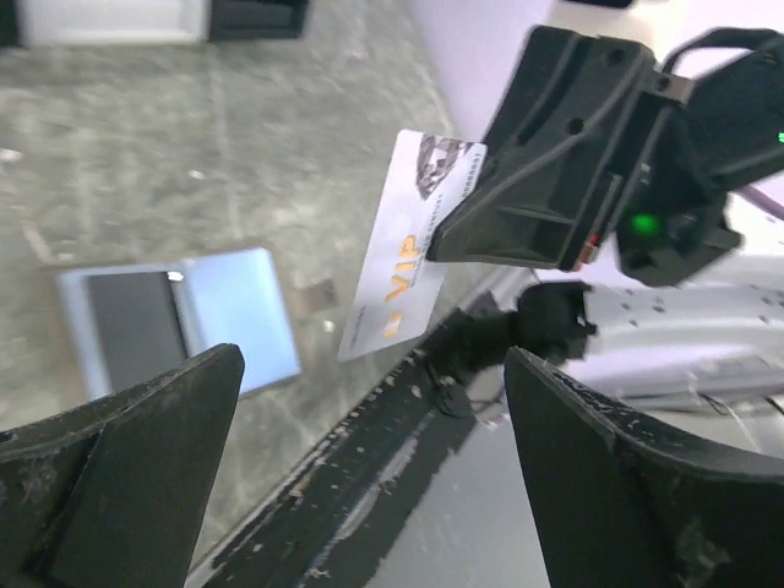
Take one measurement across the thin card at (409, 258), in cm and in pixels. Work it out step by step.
Real size ≈ 8.5 cm
Edges: (385, 346), (443, 137)
Size in the image = √((443 - 385)² + (346 - 137)²) = 217 px
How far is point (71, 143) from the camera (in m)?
0.284
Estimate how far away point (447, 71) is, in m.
0.754
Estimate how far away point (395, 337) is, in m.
0.200
